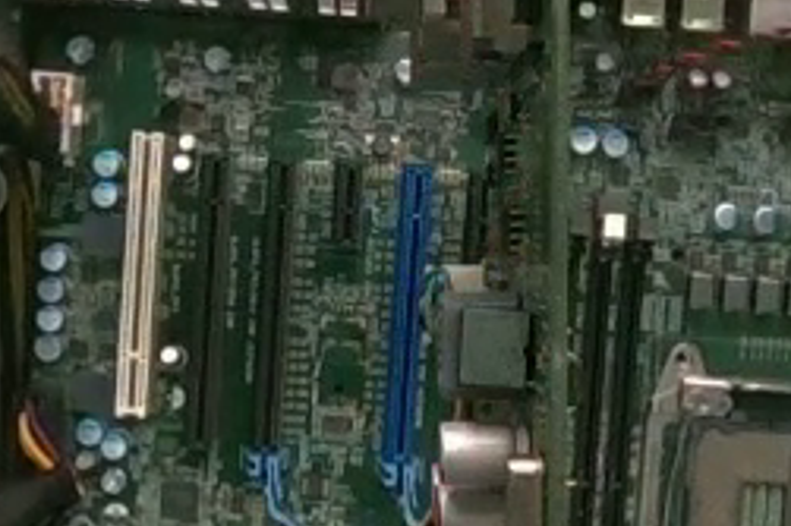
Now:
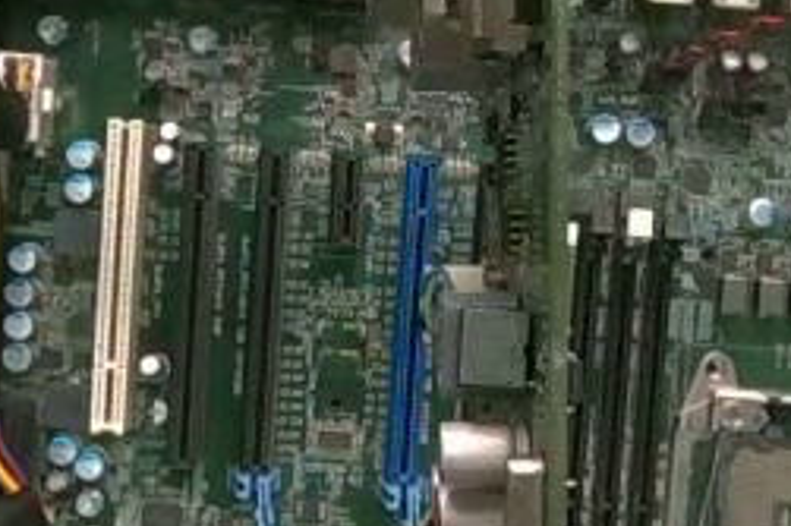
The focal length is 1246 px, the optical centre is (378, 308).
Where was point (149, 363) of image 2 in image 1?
[168, 354]
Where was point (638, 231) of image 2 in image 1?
[613, 233]
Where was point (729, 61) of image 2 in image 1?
[696, 79]
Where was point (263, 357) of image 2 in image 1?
[272, 348]
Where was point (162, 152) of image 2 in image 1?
[180, 162]
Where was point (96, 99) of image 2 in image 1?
[120, 113]
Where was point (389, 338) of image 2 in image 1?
[386, 331]
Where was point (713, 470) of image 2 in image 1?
[682, 451]
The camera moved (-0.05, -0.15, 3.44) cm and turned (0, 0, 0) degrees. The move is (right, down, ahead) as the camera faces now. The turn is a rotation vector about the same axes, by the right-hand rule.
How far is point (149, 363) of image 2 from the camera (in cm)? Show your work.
Match in image 1: (168, 354)
Lens distortion: small
Corrected for the turn = (168, 354) rotated by (0, 0, 0) degrees = (168, 354)
Parallax in x = 168 - 149 = 19 px
Pixels from centre = 168 - 378 = -210 px
Depth = (focal length × move right - pixels from centre × move ahead) / parallax = (1246 × (-0.05) - (-210) × 3.44) / 19 = (-62.3 - (-722.4)) / 19 = 660.1 / 19 = 34.7 cm
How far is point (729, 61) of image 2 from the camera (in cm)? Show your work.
Match in image 1: (696, 79)
Lens distortion: small
Corrected for the turn = (696, 79) rotated by (0, 0, 0) degrees = (696, 79)
Parallax in x = 696 - 729 = -33 px
Pixels from centre = 696 - 378 = 318 px
Depth = (focal length × move right - pixels from centre × move ahead) / parallax = (1246 × (-0.05) - 318 × 3.44) / (-33) = (-62.3 - 1093.92) / (-33) = -1156.22 / (-33) = 35.0 cm
